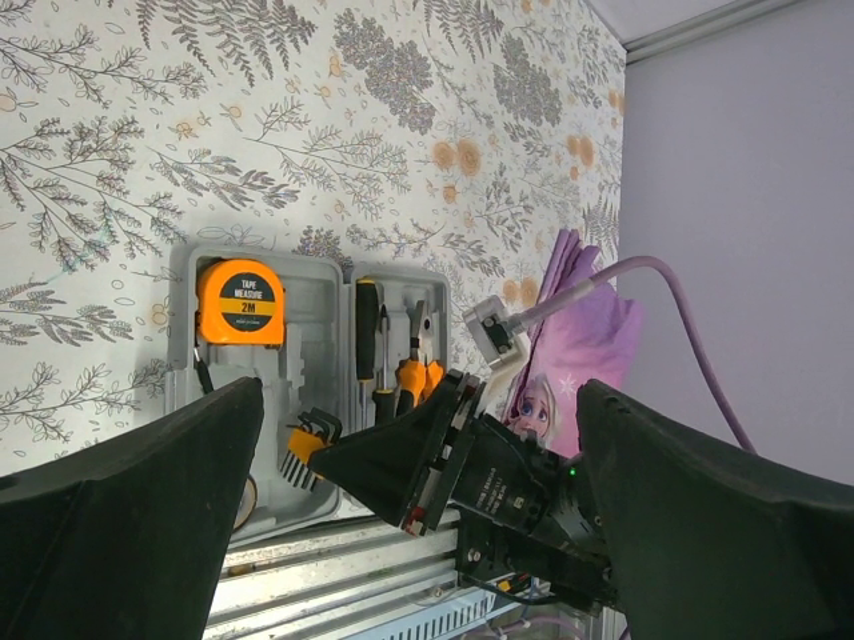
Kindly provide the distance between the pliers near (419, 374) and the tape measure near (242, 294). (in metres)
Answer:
0.178 meters.
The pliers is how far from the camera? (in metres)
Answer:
0.465 meters.
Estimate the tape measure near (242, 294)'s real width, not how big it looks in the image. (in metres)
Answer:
0.058 meters.
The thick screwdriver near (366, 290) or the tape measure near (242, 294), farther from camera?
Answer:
The thick screwdriver.
